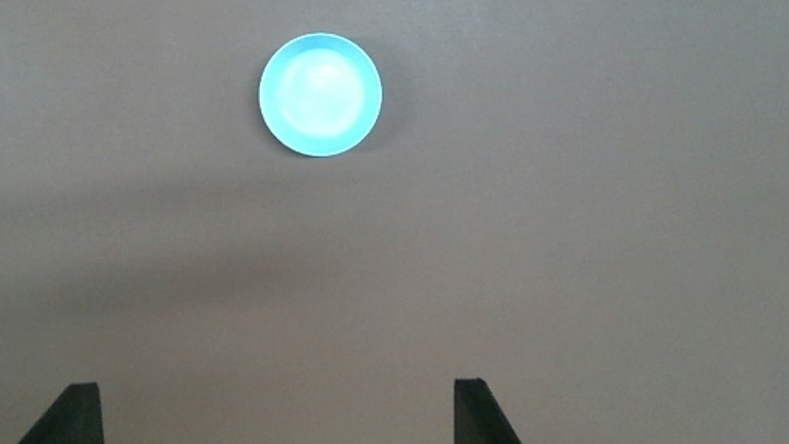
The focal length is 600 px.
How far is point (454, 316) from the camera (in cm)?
66.4
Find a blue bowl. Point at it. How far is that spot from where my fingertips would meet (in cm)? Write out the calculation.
Where the fingertips would meet: at (278, 390), depth ≈ 16.4 cm
Blue bowl: at (321, 93), depth ≈ 61.6 cm
Forward = object depth - fingertip depth = 61.6 - 16.4 = 45.2 cm
Right of the fingertips ≈ 1.4 cm
Down from the fingertips ≈ -14.1 cm
Distance = sqrt(forward^2 + right^2 + down^2) = sqrt(45.2^2 + 1.4^2 + (-14.1)^2) = 47.4 cm
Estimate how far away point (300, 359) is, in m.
0.674
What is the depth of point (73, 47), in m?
0.626
